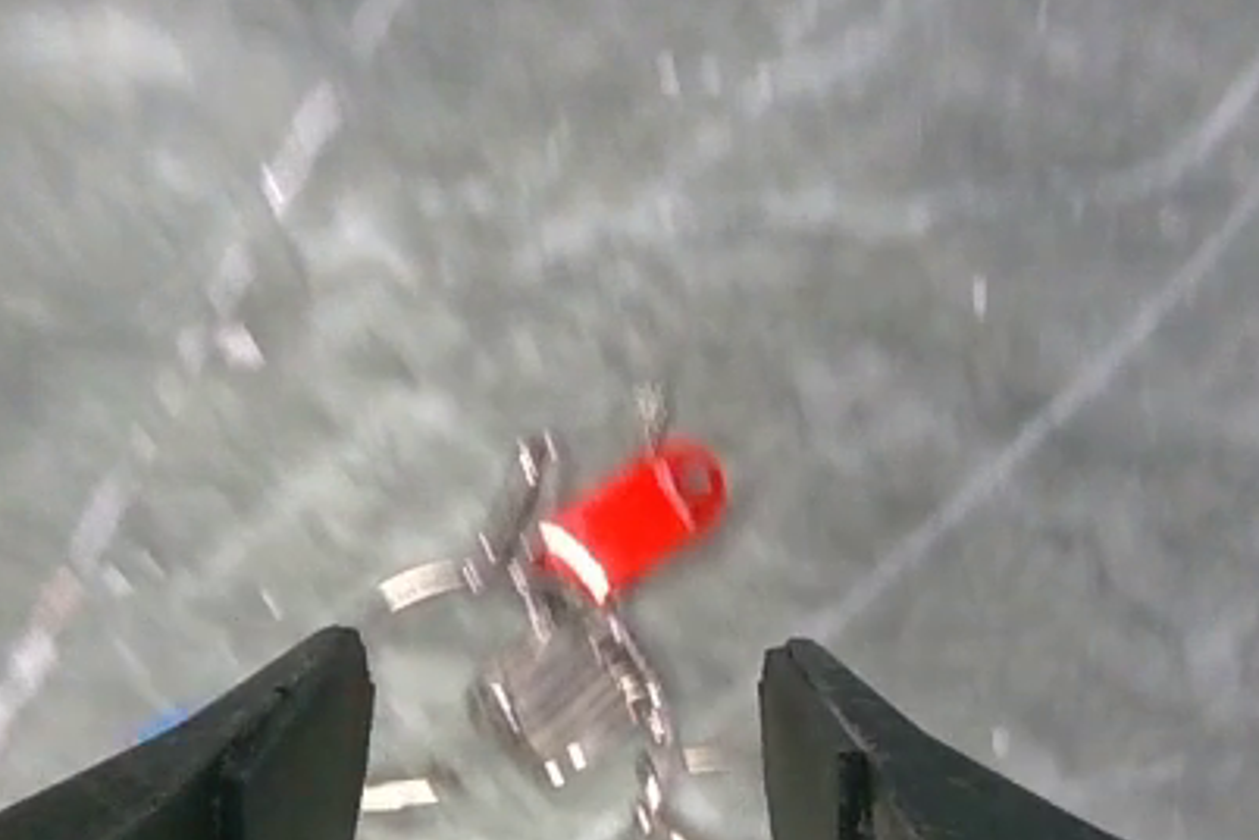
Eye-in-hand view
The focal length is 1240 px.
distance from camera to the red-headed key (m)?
Roughly 0.279 metres.
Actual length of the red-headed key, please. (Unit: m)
Roughly 0.045 metres.
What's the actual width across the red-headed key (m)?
Roughly 0.025 metres.
